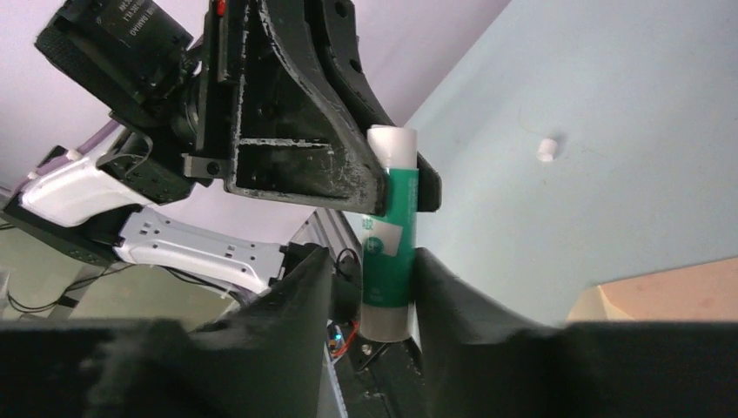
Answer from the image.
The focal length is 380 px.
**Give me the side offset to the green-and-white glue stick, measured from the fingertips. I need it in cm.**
0.6 centimeters to the right.

